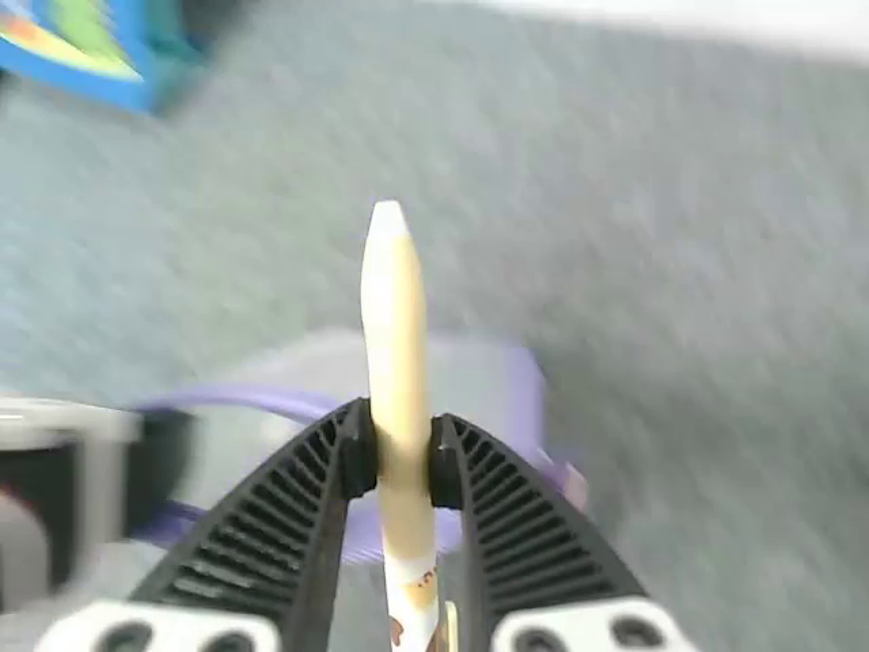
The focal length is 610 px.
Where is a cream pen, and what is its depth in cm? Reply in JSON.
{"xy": [395, 328], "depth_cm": 11.9}
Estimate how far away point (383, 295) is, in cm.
11.7
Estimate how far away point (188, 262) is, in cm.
46.1
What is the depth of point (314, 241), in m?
0.44
